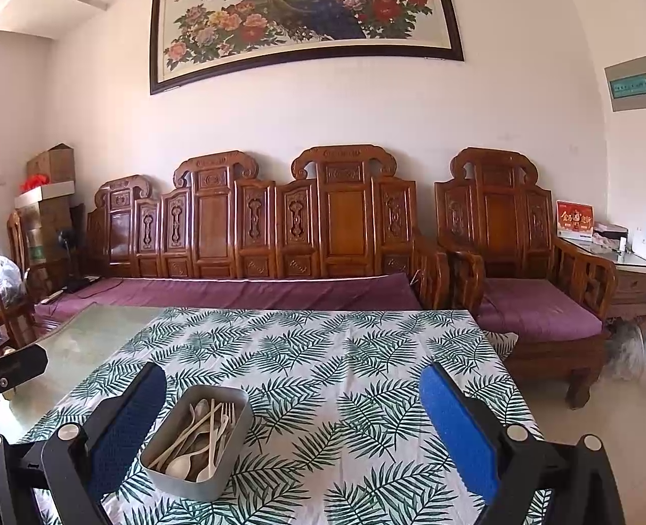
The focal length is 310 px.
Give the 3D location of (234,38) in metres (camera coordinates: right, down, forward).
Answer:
(-0.460, -1.279, 1.383)

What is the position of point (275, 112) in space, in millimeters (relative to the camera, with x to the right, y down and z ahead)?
(-233, -796, 1508)

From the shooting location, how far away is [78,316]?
2.906 feet

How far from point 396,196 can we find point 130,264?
161.0 cm

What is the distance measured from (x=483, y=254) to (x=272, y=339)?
116.8 centimetres

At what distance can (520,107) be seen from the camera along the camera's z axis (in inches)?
51.50

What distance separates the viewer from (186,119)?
1.560 meters

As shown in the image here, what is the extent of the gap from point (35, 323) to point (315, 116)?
79.77 inches

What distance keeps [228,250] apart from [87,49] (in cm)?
205.9

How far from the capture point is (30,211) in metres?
1.366

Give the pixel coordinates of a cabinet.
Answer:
(634, 277)

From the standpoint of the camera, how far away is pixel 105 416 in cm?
6.7

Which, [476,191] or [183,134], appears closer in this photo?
[476,191]

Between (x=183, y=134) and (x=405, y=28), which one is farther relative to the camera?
(x=183, y=134)

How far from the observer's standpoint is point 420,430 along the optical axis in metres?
0.447

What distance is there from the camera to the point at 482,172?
140.2 cm

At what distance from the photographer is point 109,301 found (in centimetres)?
131.2

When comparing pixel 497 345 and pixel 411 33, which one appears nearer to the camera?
pixel 497 345
